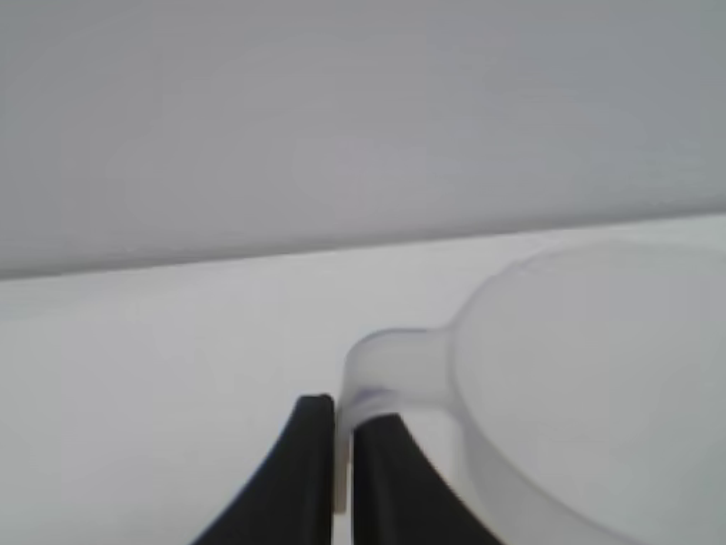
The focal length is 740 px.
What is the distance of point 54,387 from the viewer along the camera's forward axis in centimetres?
31.7

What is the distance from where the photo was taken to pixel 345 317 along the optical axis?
354 mm

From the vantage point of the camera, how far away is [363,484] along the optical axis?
0.301 feet

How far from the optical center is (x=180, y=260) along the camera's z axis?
42.5cm

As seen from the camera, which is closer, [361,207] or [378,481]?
[378,481]

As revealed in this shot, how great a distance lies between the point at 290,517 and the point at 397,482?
15 millimetres

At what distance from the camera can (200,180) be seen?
39.6 centimetres

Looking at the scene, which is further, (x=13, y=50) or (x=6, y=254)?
(x=6, y=254)

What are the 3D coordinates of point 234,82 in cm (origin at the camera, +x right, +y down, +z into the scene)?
(-6.3, -9.4, 36.4)

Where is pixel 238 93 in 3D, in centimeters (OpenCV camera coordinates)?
(-6.2, -8.9, 36.8)

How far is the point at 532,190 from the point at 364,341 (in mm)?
152

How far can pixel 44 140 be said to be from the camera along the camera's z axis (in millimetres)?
373

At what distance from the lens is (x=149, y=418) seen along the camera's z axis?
11.78 inches

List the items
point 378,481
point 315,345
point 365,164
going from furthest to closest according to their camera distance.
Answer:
point 365,164 → point 315,345 → point 378,481

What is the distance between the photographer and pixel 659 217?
0.44 meters

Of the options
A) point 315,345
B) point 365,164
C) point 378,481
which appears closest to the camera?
point 378,481

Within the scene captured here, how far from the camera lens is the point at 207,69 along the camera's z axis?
1.176 feet

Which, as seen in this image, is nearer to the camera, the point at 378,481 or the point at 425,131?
the point at 378,481

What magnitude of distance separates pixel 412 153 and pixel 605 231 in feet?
0.40

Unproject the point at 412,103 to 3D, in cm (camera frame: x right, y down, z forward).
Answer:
(2.6, -8.8, 38.4)

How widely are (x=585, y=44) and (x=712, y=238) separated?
0.13 m

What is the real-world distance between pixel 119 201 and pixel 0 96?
0.253 ft
